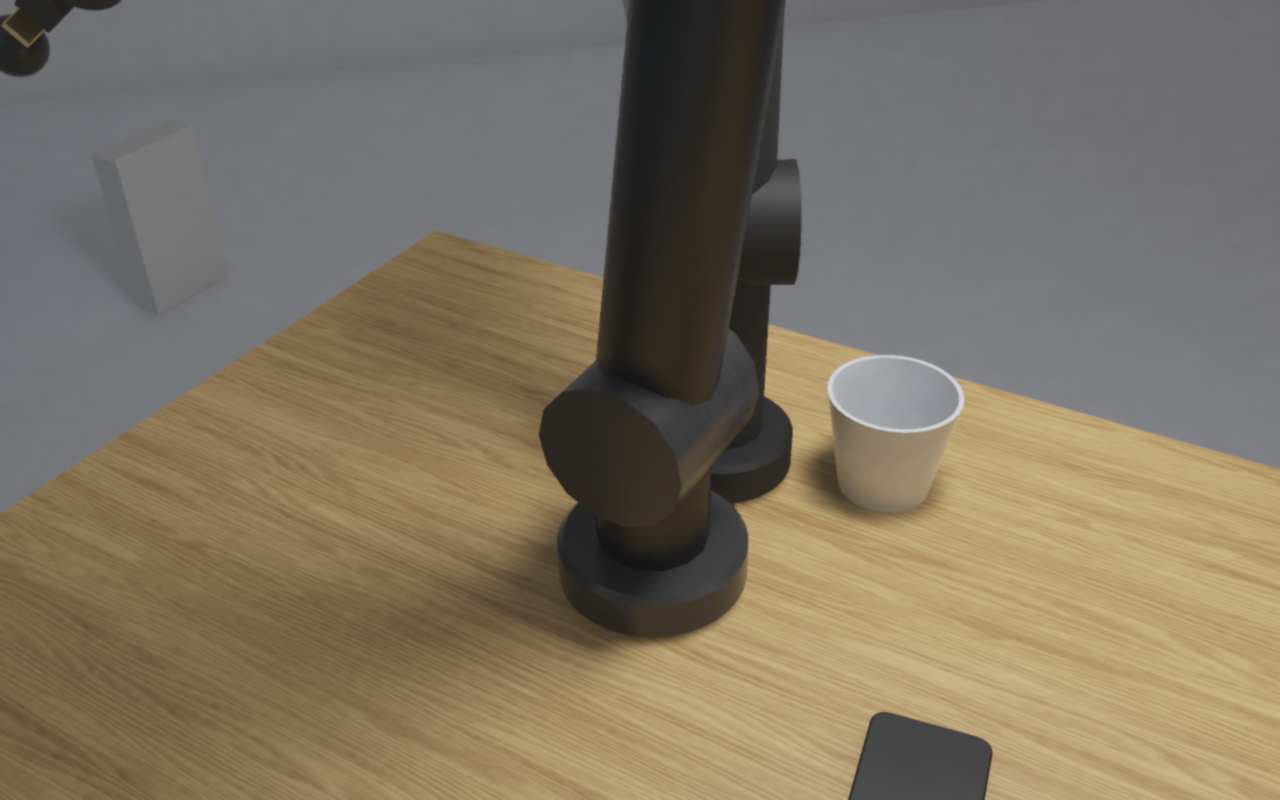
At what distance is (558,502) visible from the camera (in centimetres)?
85.9

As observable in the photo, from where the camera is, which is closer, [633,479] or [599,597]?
[633,479]

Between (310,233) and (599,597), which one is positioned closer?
(599,597)

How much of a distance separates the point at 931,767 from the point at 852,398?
289 mm

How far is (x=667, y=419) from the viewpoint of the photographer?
26.07 inches

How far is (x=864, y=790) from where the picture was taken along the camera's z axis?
25.50 inches

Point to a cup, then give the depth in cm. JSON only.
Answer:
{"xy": [888, 454], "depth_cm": 80.4}

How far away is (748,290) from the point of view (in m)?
0.778

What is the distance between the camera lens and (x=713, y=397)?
695 millimetres

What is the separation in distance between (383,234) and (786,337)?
6.255 ft

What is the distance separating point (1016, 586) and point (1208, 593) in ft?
0.399

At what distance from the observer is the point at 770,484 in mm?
855

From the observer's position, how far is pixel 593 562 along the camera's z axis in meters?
0.757

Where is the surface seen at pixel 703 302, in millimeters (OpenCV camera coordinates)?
(33, -51, 634)

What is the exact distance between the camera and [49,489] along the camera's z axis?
34.54 inches

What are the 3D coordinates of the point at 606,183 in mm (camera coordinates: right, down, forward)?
(-83, -535, 2977)

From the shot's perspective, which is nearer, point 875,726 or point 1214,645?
point 875,726

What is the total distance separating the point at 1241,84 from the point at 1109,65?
0.366 m
